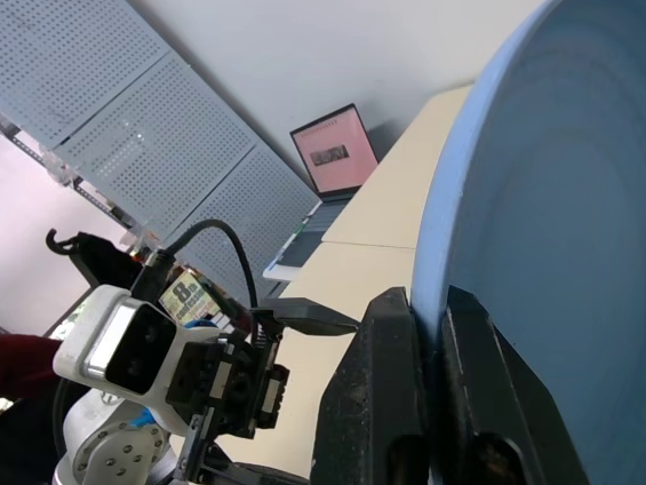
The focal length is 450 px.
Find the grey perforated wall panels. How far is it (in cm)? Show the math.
Location: (125, 116)
Edges: (93, 185), (189, 65)
Size in pixels = √((189 − 93)² + (185 − 65)²) = 154 px
Real size ≈ 39.9 cm
Distance from the camera = focal length × real size ÷ size in pixels = 450 × 39.9 ÷ 154 = 116.6 cm
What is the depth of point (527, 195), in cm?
13.5
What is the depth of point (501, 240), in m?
0.127
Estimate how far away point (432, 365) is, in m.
0.077
